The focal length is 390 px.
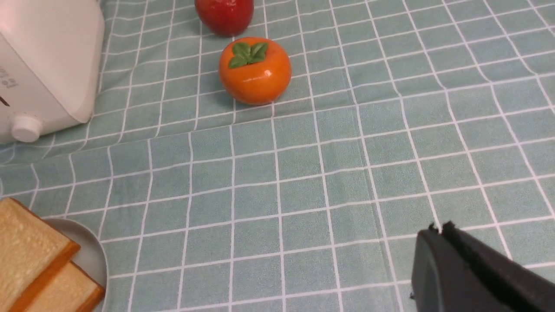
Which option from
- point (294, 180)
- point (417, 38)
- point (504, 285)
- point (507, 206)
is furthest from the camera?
point (417, 38)

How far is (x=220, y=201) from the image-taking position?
0.415 metres

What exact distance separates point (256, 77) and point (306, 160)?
110 mm

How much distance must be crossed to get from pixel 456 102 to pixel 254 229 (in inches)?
10.04

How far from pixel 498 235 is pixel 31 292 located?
0.415 metres

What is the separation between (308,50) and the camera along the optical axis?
524 mm

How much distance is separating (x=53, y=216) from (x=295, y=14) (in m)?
0.410

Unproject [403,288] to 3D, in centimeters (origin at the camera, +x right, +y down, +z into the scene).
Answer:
(9.8, 10.4, 32.8)

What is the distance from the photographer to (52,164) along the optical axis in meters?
0.485

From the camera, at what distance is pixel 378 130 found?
1.396 ft

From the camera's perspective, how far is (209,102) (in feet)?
1.667

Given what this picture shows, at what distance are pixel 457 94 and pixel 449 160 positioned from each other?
87mm

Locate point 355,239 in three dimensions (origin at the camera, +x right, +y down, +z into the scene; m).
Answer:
(0.064, 0.070, 0.362)

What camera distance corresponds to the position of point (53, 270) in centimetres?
36.6

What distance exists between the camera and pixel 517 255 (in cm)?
32.7

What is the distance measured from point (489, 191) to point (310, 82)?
0.782ft

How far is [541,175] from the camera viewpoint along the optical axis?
0.362 metres

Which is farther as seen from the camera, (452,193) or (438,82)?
(438,82)

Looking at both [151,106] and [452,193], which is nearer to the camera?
[452,193]

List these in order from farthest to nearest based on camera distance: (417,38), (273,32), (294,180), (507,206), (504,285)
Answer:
(273,32) > (417,38) > (294,180) > (507,206) > (504,285)

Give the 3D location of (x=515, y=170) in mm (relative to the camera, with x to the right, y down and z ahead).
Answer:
(215, 7, 370)

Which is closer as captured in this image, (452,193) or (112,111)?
(452,193)

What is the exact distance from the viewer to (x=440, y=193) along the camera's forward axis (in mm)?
371
